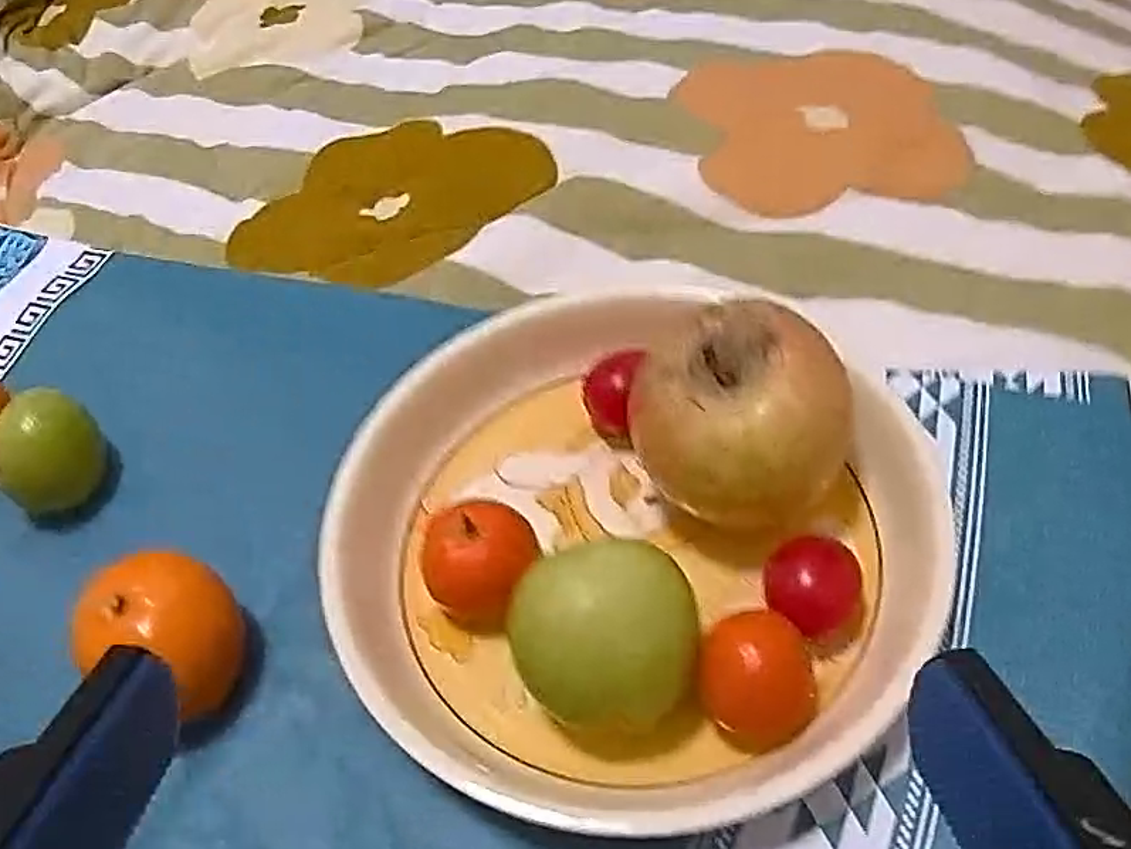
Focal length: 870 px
In reality, the green fruit at (602,622) is 5 cm wide.
Seen from the camera, the orange at (161,604) lies at a depth of 25 cm.
From the green fruit at (602,622) to the orange at (161,604) it is 14 cm.
